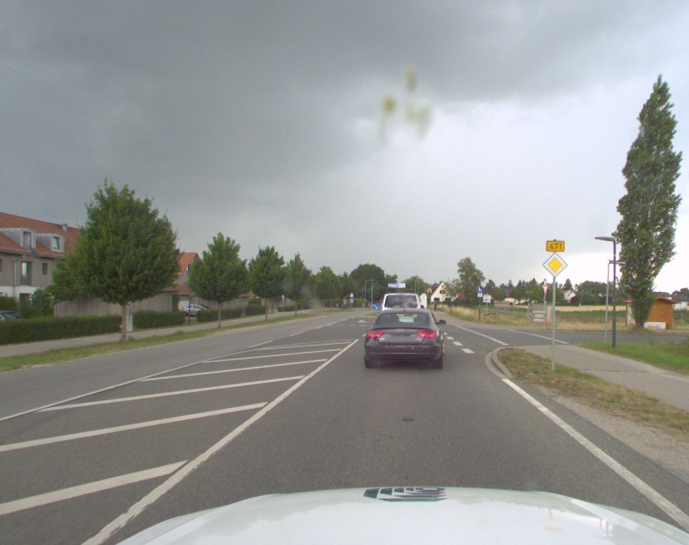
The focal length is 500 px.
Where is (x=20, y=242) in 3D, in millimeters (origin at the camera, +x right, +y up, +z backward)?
(-29597, 2561, -49928)

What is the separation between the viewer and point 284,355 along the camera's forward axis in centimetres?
1465

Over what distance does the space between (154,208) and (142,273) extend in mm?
3359

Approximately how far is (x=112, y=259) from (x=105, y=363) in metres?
10.8

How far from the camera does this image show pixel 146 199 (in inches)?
1017

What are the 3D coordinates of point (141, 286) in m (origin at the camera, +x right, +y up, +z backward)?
(-9.15, -0.67, -24.03)

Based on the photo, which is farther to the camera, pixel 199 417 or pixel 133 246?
pixel 133 246

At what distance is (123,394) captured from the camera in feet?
28.9

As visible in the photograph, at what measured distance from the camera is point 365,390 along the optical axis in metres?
8.57

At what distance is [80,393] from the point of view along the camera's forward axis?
8.99 m

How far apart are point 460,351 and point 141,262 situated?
1562 centimetres

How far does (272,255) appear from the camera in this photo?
160 ft

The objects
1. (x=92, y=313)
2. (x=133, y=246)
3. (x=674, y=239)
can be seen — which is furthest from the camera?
(x=92, y=313)

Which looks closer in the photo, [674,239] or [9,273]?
[674,239]

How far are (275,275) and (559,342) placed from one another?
3092 centimetres

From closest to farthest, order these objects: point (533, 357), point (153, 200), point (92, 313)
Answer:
1. point (533, 357)
2. point (153, 200)
3. point (92, 313)

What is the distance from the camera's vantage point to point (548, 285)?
31.4 m

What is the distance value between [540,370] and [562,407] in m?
3.61

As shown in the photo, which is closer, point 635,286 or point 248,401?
point 248,401

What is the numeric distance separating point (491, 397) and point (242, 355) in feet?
29.9

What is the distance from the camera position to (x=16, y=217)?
55.6 meters

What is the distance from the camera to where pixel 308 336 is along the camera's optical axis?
905 inches

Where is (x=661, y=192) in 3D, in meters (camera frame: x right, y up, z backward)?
(18.67, 4.64, -27.53)
